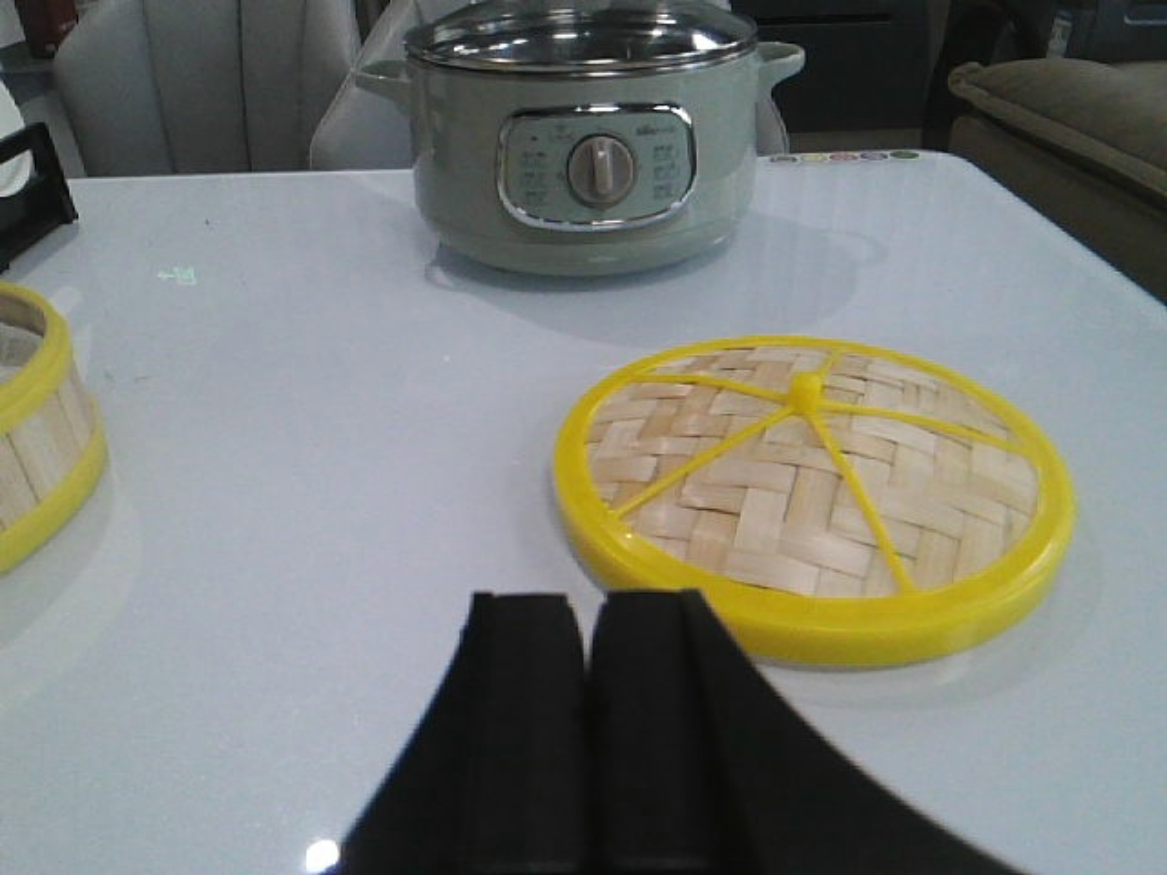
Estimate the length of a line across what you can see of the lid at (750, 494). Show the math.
Real size ≈ 20.4 cm
Edges: (557, 477), (1071, 524)
Size in the image = √((1071 − 557)² + (524 − 477)²) = 516 px
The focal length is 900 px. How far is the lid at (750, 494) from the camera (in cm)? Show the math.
Distance from the camera = focal length × real size / size in the image = 900 × 20.4 / 516 = 35.6 cm
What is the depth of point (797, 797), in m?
0.074
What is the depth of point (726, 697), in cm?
9.0
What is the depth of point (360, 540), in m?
0.384
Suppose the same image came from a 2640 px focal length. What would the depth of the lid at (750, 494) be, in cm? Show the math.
Distance from the camera = focal length × real size / size in the image = 2640 × 20.4 / 516 = 104.4 cm
